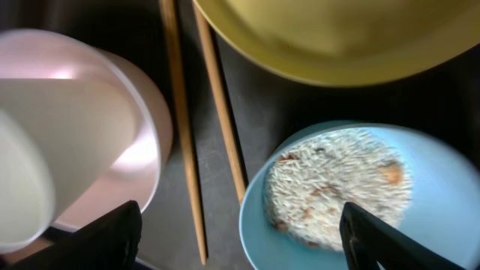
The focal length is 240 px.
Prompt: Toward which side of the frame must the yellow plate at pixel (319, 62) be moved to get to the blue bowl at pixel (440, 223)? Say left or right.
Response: Right.

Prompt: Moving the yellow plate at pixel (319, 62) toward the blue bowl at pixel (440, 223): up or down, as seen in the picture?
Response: Down.

